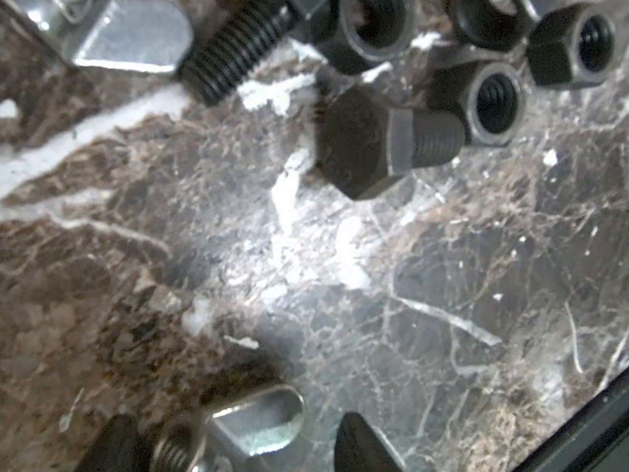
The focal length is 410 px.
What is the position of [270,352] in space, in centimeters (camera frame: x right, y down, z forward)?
(-1.3, 2.8, 11.0)

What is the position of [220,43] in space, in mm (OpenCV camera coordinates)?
(-20, -37, 81)

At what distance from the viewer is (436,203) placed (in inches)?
5.05

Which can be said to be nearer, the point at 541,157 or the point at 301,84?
the point at 301,84

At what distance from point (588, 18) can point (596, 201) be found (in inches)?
2.34

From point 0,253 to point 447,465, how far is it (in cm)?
14.2

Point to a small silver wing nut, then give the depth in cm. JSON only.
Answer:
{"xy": [180, 453], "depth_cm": 9.2}

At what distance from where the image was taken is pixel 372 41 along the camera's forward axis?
0.10 m

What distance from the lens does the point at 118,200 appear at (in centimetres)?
8.5

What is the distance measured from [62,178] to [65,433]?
5.4cm

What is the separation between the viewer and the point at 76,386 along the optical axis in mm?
88

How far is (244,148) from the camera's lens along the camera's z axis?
0.10 meters

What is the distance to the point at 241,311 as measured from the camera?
0.10 meters

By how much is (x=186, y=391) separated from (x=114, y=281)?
3.2 centimetres

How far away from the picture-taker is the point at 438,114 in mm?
107

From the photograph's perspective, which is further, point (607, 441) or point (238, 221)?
point (607, 441)

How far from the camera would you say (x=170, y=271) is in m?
0.09
